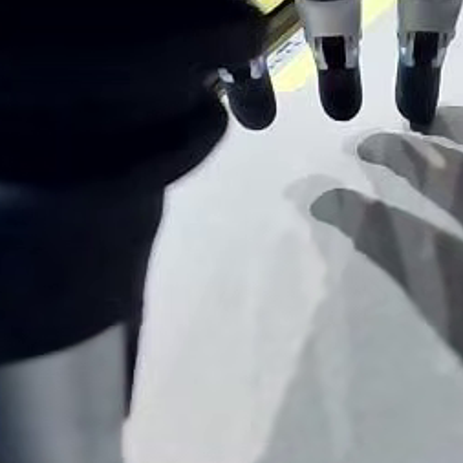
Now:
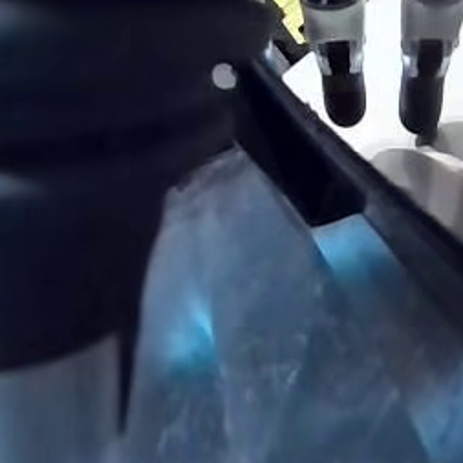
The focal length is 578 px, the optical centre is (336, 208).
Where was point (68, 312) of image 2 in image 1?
on the gripper
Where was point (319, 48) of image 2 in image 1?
on the gripper
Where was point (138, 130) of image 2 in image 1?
on the gripper
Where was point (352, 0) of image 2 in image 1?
on the gripper
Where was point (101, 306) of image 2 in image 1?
on the gripper
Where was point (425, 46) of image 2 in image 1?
on the gripper
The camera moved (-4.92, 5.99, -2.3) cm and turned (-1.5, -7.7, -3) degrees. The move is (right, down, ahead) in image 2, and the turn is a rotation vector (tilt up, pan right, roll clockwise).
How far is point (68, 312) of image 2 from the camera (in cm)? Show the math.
Same point in image 1: it moves with the camera, so can't triangulate
Estimated depth ~ 6.2 cm
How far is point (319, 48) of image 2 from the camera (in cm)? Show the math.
Same point in image 1: it moves with the camera, so can't triangulate
Estimated depth ~ 14.7 cm
